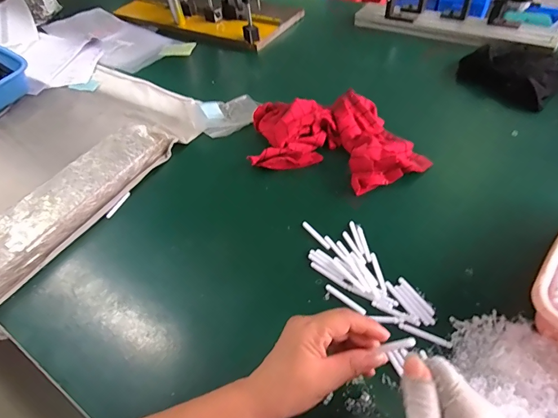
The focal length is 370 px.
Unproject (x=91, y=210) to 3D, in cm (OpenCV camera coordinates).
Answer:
(-30.2, 0.3, 59.2)

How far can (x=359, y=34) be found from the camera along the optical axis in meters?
1.047

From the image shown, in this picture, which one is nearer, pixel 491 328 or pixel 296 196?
pixel 491 328

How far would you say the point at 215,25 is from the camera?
1.078m

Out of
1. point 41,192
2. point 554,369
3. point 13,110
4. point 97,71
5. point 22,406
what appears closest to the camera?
point 554,369

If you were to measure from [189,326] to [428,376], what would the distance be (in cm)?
28.9

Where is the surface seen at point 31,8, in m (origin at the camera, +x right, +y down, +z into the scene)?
(-0.801, -0.648, 1.174)

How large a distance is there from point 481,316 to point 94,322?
481 mm

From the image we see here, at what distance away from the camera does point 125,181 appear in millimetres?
636

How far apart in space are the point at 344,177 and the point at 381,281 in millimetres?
209

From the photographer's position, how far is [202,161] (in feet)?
2.256

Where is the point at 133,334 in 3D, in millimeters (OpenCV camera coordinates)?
(-182, 157, 463)

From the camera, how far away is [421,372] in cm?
29.5

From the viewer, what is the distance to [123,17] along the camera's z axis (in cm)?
112.0

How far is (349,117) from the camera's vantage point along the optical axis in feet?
2.265

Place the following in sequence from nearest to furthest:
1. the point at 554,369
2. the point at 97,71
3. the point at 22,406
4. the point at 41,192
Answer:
1. the point at 554,369
2. the point at 41,192
3. the point at 97,71
4. the point at 22,406

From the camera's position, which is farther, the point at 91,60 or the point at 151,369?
the point at 91,60

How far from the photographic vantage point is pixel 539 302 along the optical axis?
38.7 cm

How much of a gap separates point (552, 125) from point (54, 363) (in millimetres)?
878

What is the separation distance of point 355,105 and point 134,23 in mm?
825

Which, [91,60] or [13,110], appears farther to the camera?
[91,60]

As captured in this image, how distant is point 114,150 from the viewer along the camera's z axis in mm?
672

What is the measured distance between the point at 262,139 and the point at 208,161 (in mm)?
118
